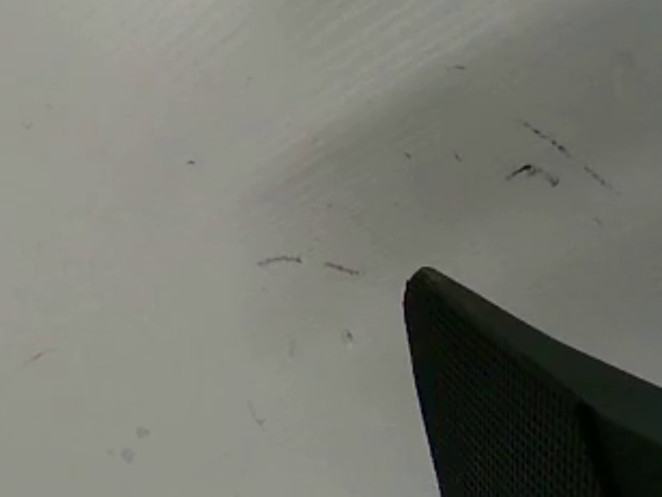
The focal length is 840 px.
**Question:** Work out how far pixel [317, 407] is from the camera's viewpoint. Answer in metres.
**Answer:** Estimated at 0.317 m.

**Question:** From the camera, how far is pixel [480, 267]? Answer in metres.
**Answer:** Looks like 0.280 m.

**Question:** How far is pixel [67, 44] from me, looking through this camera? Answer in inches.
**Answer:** About 10.4 in.

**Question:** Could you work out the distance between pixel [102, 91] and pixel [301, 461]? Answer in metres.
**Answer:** I get 0.159 m.

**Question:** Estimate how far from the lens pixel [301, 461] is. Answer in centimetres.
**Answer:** Close to 33.0 cm.

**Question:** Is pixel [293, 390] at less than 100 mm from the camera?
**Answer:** no

